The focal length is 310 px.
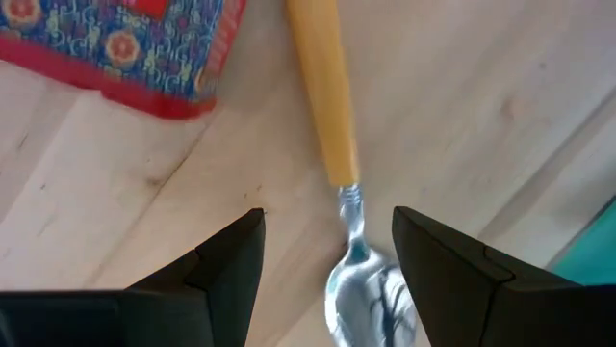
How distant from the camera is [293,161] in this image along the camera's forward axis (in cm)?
13.5

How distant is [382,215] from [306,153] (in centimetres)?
4.6

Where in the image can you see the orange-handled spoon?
(331, 145)

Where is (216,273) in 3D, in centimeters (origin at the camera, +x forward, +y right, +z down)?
(6.3, -1.8, 2.0)

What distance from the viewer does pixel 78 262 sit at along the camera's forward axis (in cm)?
13.8

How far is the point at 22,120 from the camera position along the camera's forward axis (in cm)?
12.1

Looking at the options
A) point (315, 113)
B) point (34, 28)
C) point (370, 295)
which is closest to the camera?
point (34, 28)

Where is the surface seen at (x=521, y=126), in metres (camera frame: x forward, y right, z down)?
(0.140, 0.096, -0.020)

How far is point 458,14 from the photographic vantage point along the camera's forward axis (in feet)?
0.409

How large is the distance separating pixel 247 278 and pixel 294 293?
0.250 feet

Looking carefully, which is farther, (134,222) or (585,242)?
(585,242)

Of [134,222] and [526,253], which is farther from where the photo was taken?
[526,253]

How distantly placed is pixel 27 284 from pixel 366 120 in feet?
0.544

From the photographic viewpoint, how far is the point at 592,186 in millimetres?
151

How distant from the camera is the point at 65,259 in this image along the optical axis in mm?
137

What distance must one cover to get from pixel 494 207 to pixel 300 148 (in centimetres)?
9.8

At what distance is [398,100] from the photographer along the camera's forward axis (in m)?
0.132

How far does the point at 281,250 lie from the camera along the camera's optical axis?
0.476 ft
